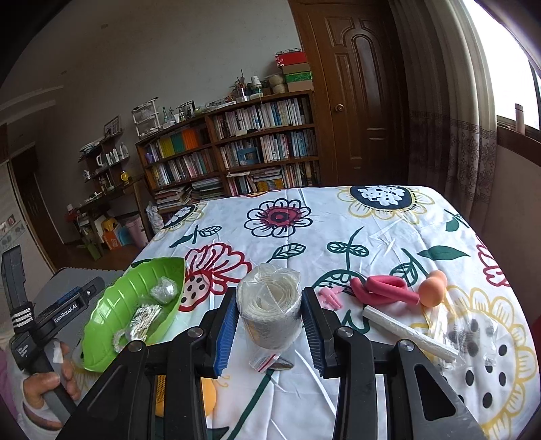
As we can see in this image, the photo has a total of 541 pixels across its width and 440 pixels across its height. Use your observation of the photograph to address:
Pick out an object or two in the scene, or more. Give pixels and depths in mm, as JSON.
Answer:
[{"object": "white wrapped stick", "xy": [406, 332], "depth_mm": 180}, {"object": "orange sponge", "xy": [433, 288], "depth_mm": 193}, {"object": "pink foam roller", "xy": [382, 291], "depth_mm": 224}, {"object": "flowered tablecloth", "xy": [338, 220], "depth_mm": 397}]

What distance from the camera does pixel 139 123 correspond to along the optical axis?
4.653 ft

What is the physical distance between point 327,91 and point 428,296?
1.670m

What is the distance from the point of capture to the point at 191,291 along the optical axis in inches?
12.41

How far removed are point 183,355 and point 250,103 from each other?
5.288ft

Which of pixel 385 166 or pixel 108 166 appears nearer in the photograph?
pixel 385 166

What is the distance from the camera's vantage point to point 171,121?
1442 millimetres

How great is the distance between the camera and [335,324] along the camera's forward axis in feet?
0.282

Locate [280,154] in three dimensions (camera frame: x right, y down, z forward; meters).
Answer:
(0.068, -0.647, 1.528)

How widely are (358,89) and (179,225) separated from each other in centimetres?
167.8

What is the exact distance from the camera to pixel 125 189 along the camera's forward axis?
1517mm

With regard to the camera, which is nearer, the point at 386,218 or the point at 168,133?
the point at 386,218

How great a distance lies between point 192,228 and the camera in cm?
48.9

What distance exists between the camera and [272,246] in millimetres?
372

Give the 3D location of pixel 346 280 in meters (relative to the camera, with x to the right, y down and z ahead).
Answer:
(0.105, 0.059, 0.278)

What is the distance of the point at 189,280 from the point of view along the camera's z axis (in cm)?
33.7

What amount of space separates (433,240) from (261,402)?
1.200 feet

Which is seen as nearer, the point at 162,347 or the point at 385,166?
the point at 162,347
